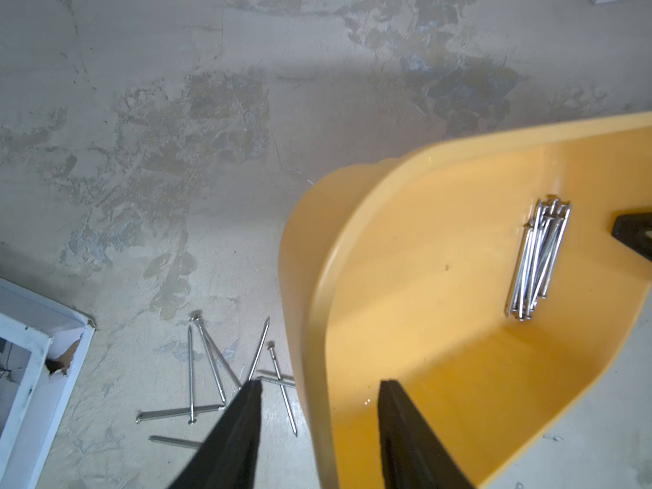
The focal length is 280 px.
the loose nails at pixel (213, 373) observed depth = 24.5 centimeters
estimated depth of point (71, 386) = 24.5 centimeters
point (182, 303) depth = 24.8 centimeters
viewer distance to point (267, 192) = 24.9 centimeters
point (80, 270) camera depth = 25.0 centimeters
